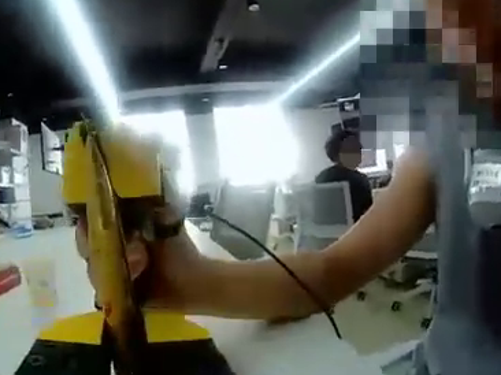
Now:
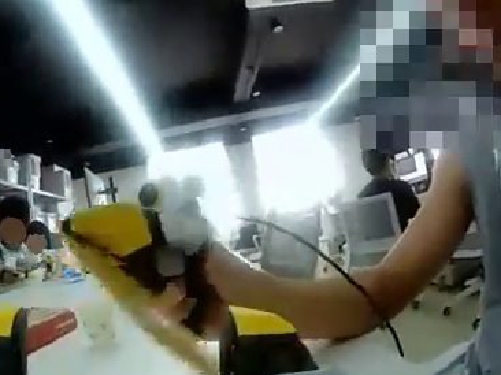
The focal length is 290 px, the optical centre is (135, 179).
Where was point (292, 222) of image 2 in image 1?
[245, 196]
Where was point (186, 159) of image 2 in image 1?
[145, 123]
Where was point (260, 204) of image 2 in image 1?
[215, 175]
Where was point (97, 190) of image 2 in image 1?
[53, 147]
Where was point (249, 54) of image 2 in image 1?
[221, 27]
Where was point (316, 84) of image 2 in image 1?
[284, 66]
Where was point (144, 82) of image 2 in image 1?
[110, 43]
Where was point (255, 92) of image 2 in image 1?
[221, 65]
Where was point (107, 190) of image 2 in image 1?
[62, 147]
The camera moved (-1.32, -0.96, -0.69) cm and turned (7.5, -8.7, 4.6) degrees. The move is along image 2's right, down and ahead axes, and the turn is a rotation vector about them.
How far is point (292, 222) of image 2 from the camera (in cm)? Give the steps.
Match in image 1: (245, 196)
Lens distortion: too large to triangulate
Depth ~ 111.0 cm
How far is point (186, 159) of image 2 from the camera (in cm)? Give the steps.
Match in image 1: (145, 123)
Lens distortion: small
With the camera's turn undone = (145, 123) rotated by (-7.5, 8.7, -4.6) degrees = (186, 159)
Disparity in x = 186 - 186 = 0 px, too small to triangulate
Depth ~ 514.3 cm
